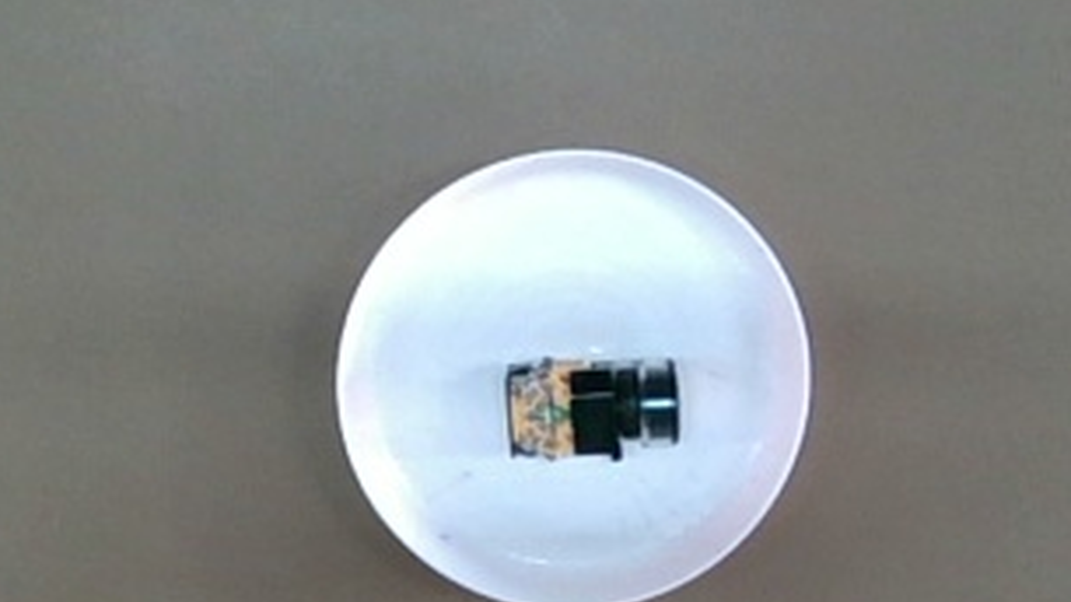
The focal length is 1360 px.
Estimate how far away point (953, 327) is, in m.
0.54
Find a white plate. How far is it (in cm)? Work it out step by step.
Location: (547, 253)
Opposite edges: (408, 545), (737, 215)
Span in pixels = √((737 - 408)² + (545 - 215)²) = 466 px
True span ≈ 18.4 cm
Depth = focal length × true span / span in pixels = 1360 × 18.4 / 466 = 53.7 cm
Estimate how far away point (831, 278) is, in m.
0.53
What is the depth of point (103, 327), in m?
0.55
